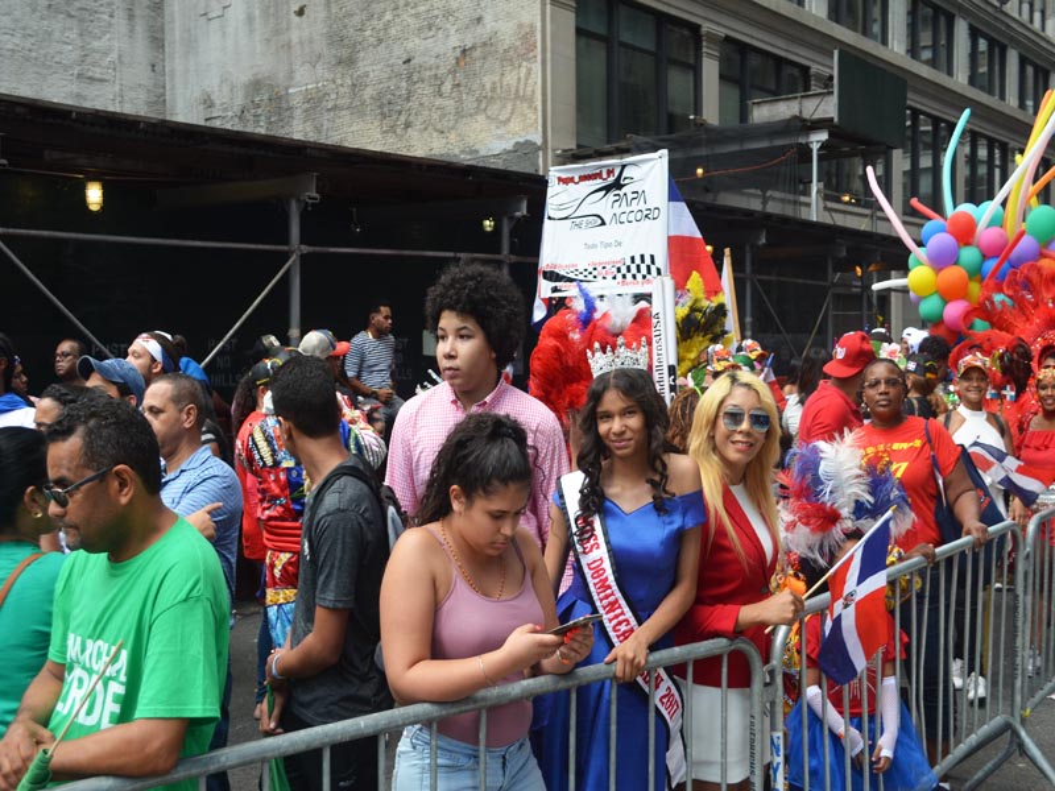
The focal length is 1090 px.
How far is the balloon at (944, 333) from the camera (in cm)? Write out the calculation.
Endpoints: (931, 325), (957, 340)
True size ≈ 33.2 cm
Apparent size = √((957 − 931)² + (340 − 325)²) = 30 px
Depth = focal length × true size ÷ apparent size = 1090 × 33.2 ÷ 30 = 1206.3 cm
